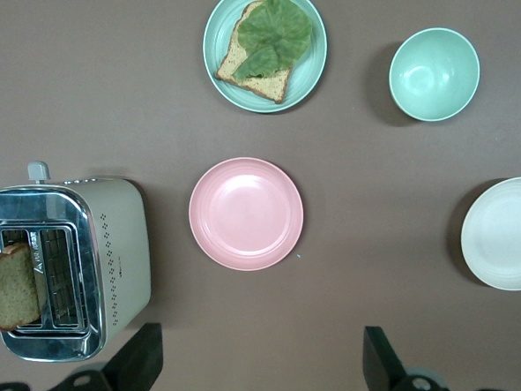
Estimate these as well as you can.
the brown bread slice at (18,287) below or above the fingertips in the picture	above
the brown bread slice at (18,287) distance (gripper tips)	0.449 m
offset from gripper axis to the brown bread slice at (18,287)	left by 0.345 m / down by 0.058 m
